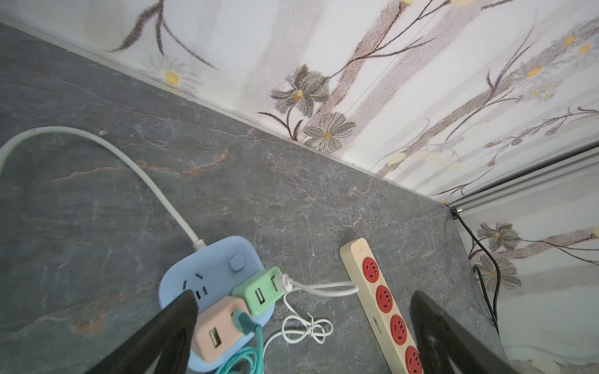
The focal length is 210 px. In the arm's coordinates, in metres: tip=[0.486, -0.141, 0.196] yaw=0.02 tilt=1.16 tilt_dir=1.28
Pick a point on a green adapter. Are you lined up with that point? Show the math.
Green adapter: pixel (259, 292)
Where the gripper would land if it went straight down: (232, 316)
Gap right in the image ≈ 0.022 m
Gap up in the image ≈ 0.019 m
Image right, in the arm's axes = (cos(yaw), sin(yaw)) = (cos(0.02), sin(0.02)) = (1.000, 0.020)
Image up, in the arm's axes = (-sin(yaw), cos(yaw)) = (-0.020, 1.000)
Move = gap right × image right + gap up × image up = 0.022 × (1.000, 0.020) + 0.019 × (-0.020, 1.000) = (0.022, 0.019) m
Target = tip + move = (0.486, -0.141) + (0.022, 0.019) = (0.508, -0.122) m
Distance to move = √(0.022² + 0.019²) = 0.029 m
Lined up (within 0.02 m)? 0.029 ≥ 0.02, so no
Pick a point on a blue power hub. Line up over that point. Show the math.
Blue power hub: pixel (213, 270)
Where the gripper would land if it went straight down: (232, 316)
Gap right in the image ≈ -0.010 m
Gap up in the image ≈ 0.040 m
Image right, in the arm's axes = (cos(yaw), sin(yaw)) = (cos(0.02), sin(0.02)) = (1.000, 0.020)
Image up, in the arm's axes = (-sin(yaw), cos(yaw)) = (-0.020, 1.000)
Move = gap right × image right + gap up × image up = -0.010 × (1.000, 0.020) + 0.040 × (-0.020, 1.000) = (-0.011, 0.040) m
Target = tip + move = (0.486, -0.141) + (-0.011, 0.040) = (0.475, -0.101) m
Distance to move = √((-0.011)² + 0.040²) = 0.041 m
Lined up already (within 0.02 m)? 0.041 ≥ 0.02, so no
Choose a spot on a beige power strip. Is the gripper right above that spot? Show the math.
Beige power strip: pixel (396, 342)
Where the gripper would land if it went straight down: (232, 316)
Gap right in the image ≈ 0.264 m
Gap up in the image ≈ -0.019 m
Image right, in the arm's axes = (cos(yaw), sin(yaw)) = (cos(0.02), sin(0.02)) = (1.000, 0.020)
Image up, in the arm's axes = (-sin(yaw), cos(yaw)) = (-0.020, 1.000)
Move = gap right × image right + gap up × image up = 0.264 × (1.000, 0.020) + (-0.019) × (-0.020, 1.000) = (0.264, -0.014) m
Target = tip + move = (0.486, -0.141) + (0.264, -0.014) = (0.750, -0.155) m
Distance to move = √(0.264² + (-0.014)²) = 0.264 m
Lined up (within 0.02 m)? 0.264 ≥ 0.02, so no
